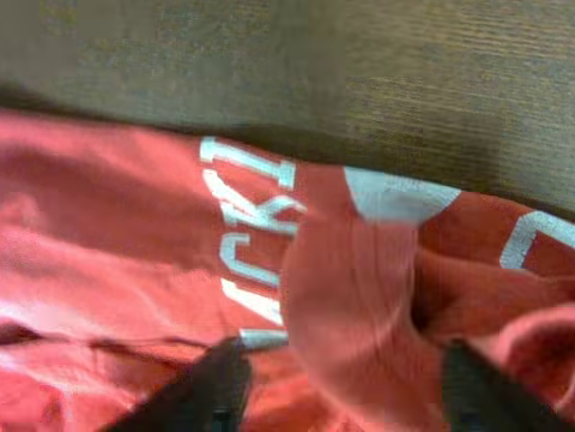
**Question:** How far are you from the fabric at 158,241? Measure from the fingertips. I need it in millimeters.
**Answer:** The gap is 93 millimeters.

